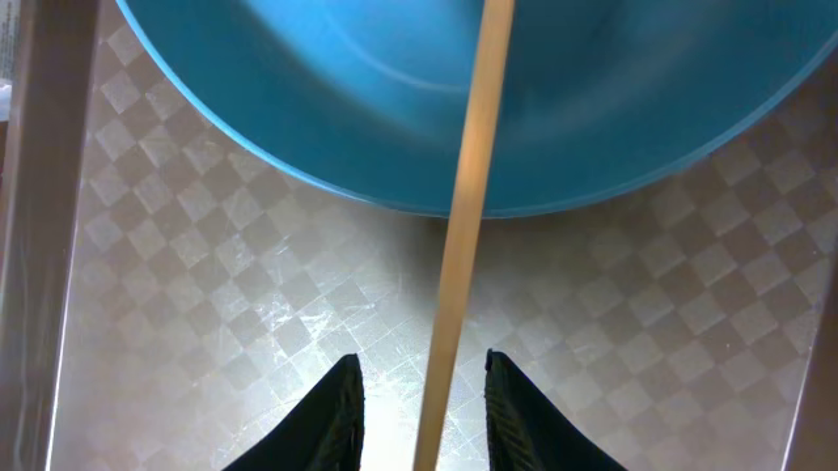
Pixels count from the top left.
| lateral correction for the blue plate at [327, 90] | Left. |
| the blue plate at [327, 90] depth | 144 mm. |
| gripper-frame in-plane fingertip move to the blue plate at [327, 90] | Left: 30 mm, up: 55 mm. |
